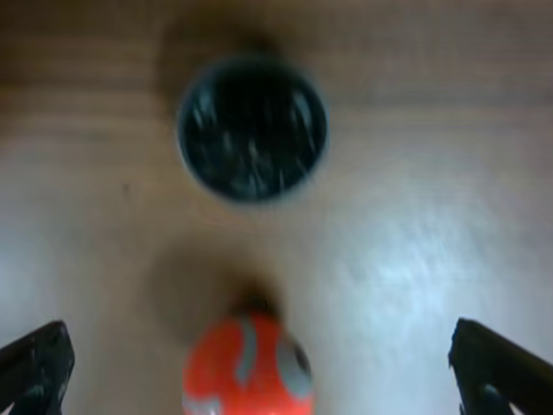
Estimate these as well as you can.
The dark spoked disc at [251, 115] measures 0.049 meters across.
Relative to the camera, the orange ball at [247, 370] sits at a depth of 0.144 meters.
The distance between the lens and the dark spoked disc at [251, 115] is 0.125 meters.
